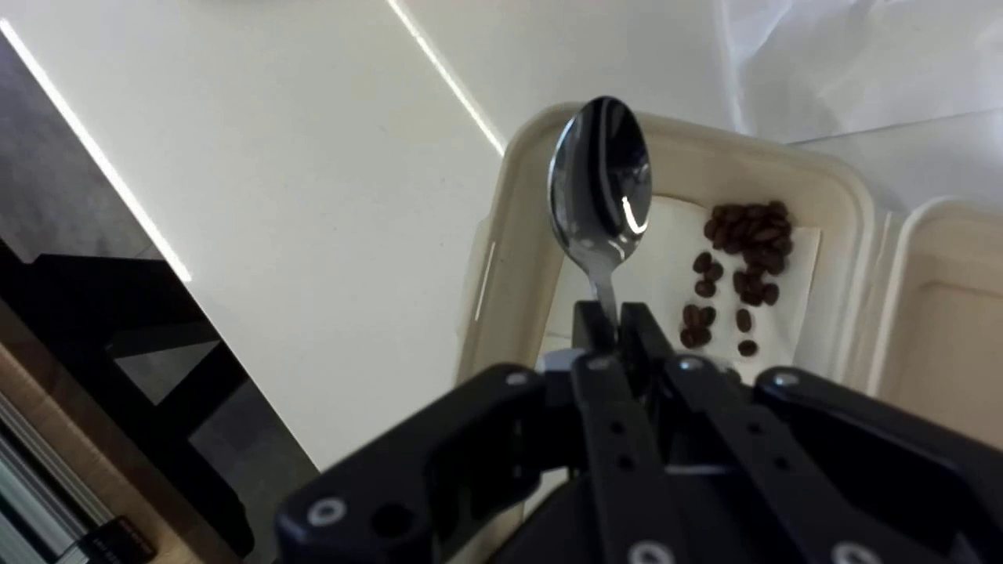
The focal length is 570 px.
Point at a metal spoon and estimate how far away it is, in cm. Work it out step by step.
Location: (600, 176)
Edges: (548, 203), (649, 212)
Apparent size = sqrt((649 - 548)^2 + (212 - 203)^2) = 101 px
True size ≈ 3.2 cm
Depth = focal length * true size / apparent size = 570 * 3.2 / 101 = 18.1 cm
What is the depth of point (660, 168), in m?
0.276
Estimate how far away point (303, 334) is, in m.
0.292
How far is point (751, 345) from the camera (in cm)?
27.4
